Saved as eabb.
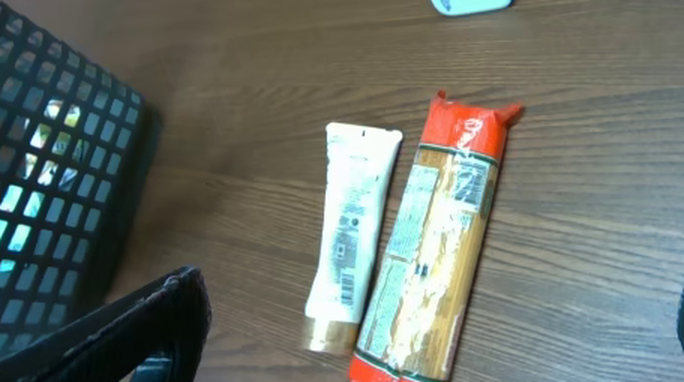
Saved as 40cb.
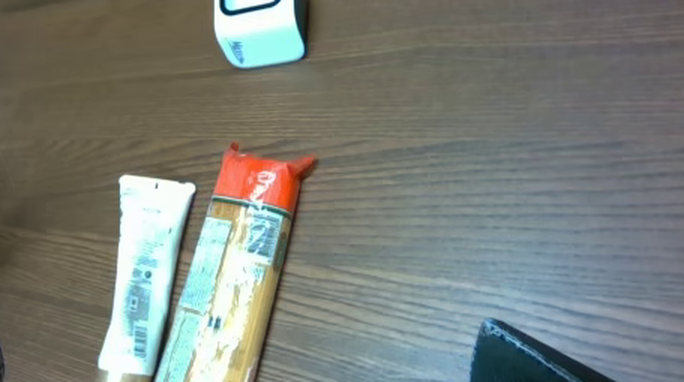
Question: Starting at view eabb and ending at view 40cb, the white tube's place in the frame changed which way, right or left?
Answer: left

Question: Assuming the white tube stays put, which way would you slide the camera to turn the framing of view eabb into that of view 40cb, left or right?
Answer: right

